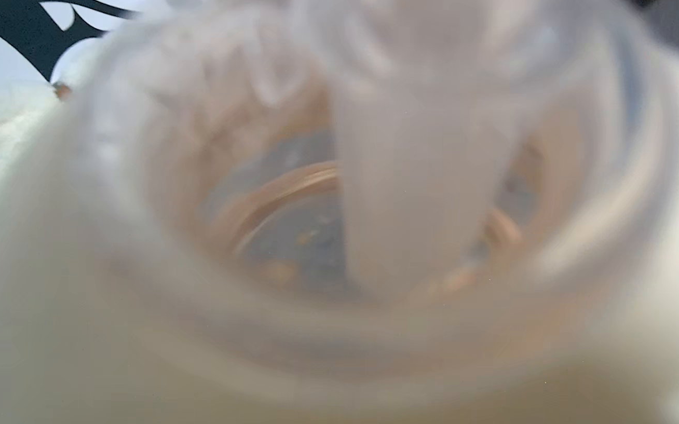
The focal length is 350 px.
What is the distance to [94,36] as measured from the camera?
1.627ft

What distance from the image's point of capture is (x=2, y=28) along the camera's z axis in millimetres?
423

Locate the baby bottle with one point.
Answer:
(331, 390)

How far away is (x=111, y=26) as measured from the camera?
1.666ft

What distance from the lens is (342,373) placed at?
0.224 metres

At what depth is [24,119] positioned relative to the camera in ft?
0.816

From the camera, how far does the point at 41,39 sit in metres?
0.454

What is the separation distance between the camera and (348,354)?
0.230 m
